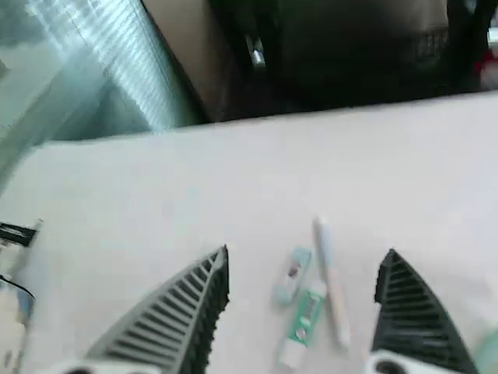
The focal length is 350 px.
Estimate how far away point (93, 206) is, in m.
0.496
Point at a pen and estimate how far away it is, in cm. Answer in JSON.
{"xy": [339, 319], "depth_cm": 32.4}
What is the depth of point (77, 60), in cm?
81.0
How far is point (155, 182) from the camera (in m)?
0.500
